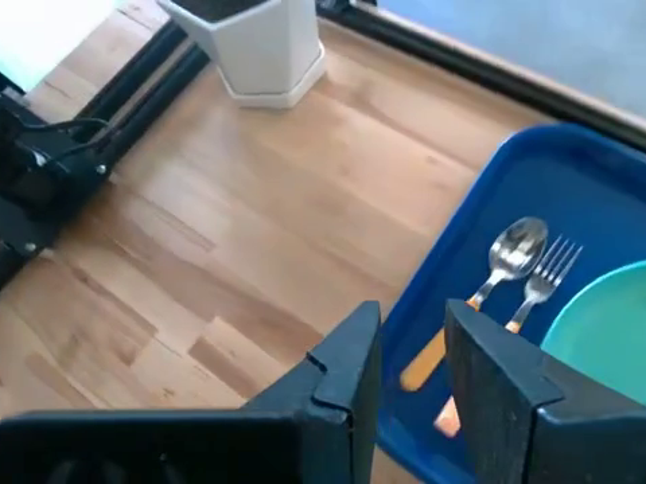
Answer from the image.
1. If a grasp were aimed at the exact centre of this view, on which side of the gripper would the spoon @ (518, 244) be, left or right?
Right.
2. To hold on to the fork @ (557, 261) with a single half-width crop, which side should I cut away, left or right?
Left.
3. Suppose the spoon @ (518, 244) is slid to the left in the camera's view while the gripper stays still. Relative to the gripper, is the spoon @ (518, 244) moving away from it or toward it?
Toward it.
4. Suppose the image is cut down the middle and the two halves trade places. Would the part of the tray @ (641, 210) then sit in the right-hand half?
No.
